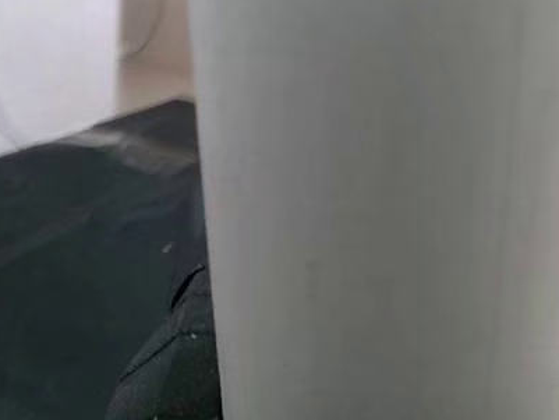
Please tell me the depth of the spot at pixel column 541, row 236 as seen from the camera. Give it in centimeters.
In camera coordinates, the spot at pixel column 541, row 236 has a depth of 5.3cm.
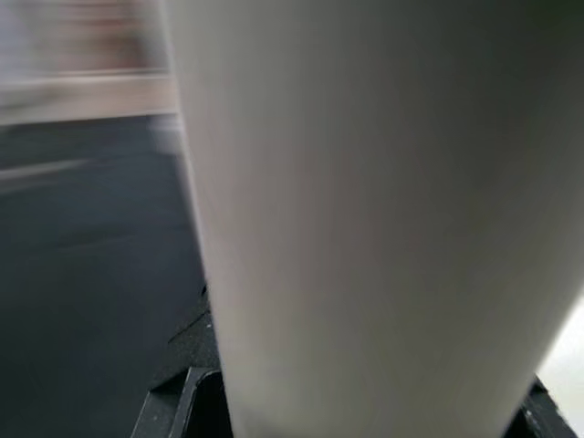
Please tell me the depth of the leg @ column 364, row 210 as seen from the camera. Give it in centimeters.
In camera coordinates, the leg @ column 364, row 210 has a depth of 4.7cm.
